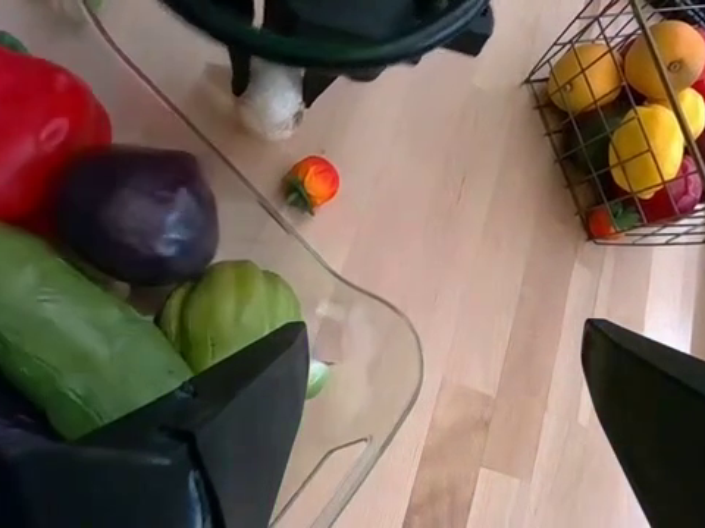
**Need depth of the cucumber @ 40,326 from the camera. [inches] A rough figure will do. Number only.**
7

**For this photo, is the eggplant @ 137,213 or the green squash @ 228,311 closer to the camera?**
eggplant

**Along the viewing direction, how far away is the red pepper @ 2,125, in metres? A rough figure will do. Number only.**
0.20

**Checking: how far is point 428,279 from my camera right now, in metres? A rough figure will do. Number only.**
0.34

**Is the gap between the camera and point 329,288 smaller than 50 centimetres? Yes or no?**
Yes.

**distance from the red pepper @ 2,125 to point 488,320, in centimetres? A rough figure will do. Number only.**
30

